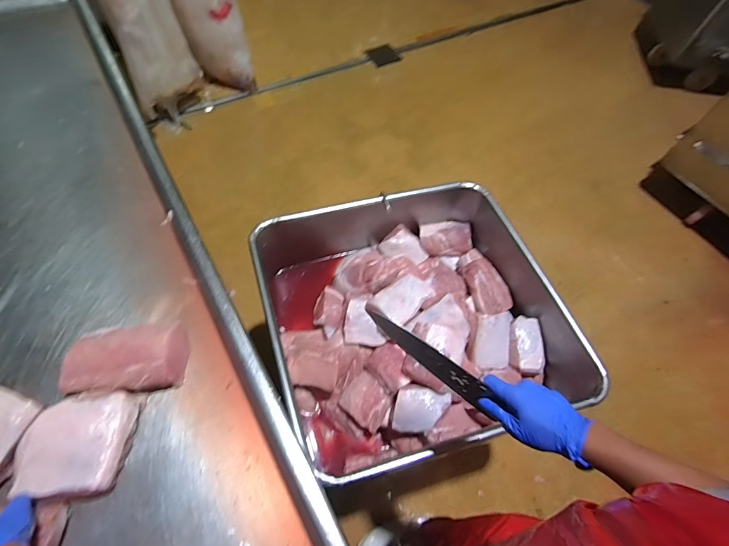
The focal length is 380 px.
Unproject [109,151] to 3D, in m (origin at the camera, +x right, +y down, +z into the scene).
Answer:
(-0.608, -0.292, 0.911)

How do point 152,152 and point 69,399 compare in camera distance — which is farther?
point 152,152

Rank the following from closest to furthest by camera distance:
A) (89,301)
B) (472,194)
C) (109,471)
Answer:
(109,471) → (89,301) → (472,194)

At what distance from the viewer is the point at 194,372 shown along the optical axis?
677 mm

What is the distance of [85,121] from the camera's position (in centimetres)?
95.5

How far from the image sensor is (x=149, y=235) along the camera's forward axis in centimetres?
81.9

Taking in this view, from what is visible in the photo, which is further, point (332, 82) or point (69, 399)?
point (332, 82)

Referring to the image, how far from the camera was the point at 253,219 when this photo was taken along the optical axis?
5.932 ft

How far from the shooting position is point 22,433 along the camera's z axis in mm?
572

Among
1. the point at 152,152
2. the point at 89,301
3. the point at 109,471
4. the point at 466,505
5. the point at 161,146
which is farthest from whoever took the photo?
the point at 161,146

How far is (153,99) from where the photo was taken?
204.6 centimetres

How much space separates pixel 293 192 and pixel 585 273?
60.37 inches

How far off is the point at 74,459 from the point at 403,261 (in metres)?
0.788

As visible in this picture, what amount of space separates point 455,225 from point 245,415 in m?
0.847

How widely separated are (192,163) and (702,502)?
2.465 m

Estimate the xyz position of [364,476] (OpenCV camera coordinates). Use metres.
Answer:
(-0.001, 0.377, 0.705)

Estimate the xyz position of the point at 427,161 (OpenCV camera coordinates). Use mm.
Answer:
(355, -630, 2144)

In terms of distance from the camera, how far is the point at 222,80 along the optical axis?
2329 mm

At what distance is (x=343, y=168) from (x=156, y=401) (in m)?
1.626

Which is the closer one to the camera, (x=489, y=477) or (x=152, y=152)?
(x=152, y=152)

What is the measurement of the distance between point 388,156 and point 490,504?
1690mm

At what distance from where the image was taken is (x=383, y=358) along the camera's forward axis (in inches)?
37.61

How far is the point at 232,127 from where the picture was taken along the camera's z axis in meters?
2.328
